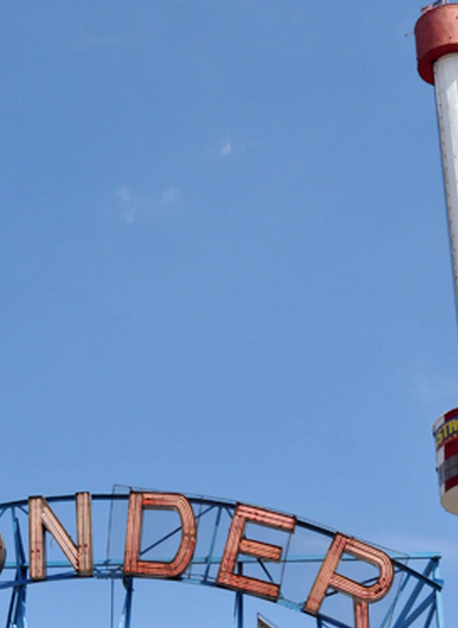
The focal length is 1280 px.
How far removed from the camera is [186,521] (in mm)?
35731

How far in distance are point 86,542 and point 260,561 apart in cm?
493

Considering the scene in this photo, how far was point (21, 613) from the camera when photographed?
35504 mm

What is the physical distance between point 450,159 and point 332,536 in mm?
37974

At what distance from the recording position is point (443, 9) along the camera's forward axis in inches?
2903

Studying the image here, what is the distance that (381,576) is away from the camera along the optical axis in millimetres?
35627

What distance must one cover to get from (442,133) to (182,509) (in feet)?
132

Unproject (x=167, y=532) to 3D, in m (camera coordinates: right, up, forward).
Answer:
(-1.74, -6.21, 35.96)

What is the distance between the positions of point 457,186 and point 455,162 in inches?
56.2

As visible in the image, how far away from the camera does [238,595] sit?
119 ft

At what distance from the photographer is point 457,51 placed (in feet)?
238

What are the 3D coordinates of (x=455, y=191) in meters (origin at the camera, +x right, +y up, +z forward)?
(11.98, 6.48, 68.97)

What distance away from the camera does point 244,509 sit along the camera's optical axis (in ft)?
118

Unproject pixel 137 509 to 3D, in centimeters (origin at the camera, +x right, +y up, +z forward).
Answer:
(-259, -553, 3589)

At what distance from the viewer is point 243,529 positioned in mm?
35897

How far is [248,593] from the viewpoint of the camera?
35686 millimetres
